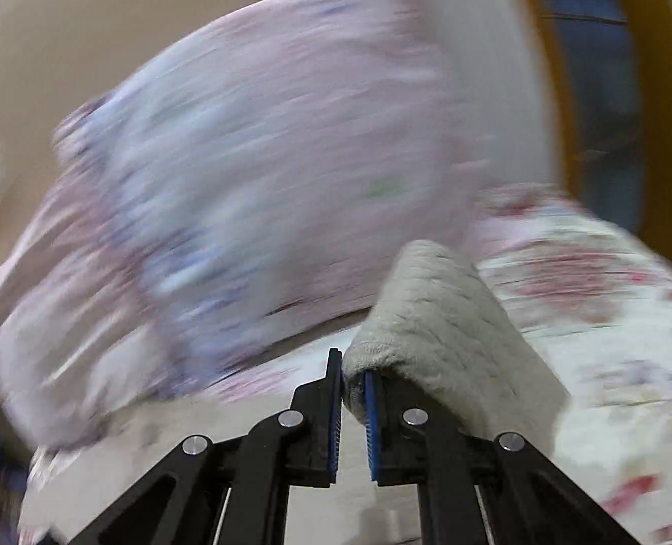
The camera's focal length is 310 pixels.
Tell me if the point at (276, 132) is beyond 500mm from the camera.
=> No.
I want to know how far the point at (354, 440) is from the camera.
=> 256mm.
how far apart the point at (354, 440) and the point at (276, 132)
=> 294mm.
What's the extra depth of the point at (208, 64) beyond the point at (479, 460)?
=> 186mm.
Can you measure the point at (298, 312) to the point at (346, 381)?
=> 240mm.
